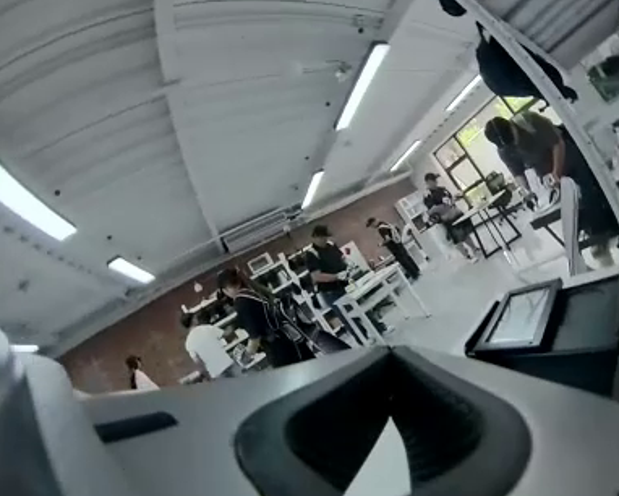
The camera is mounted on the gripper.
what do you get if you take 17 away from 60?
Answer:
60 minus 17 is 43.
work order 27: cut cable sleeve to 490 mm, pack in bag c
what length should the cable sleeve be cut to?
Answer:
the cable sleeve should be cut to 490 mm.
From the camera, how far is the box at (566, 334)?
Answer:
0.18 m
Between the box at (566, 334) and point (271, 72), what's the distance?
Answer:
2.60 m
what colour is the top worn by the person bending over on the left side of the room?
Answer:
white
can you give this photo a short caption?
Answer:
people working at tables in a bright workshop
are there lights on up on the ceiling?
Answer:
yes, several long ceiling lights are on.
